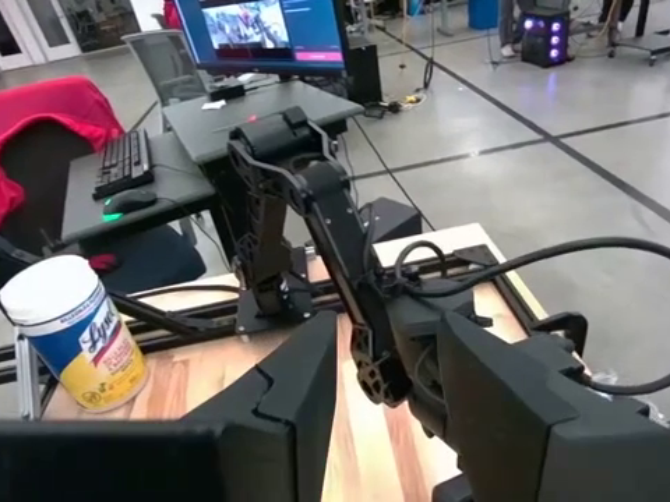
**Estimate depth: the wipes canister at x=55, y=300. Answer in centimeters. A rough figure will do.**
roughly 56 centimeters

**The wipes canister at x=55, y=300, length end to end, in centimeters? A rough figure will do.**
roughly 23 centimeters

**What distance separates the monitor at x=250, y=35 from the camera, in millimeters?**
roughly 1108 millimeters

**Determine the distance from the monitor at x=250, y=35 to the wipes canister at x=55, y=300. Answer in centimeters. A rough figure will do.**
roughly 82 centimeters

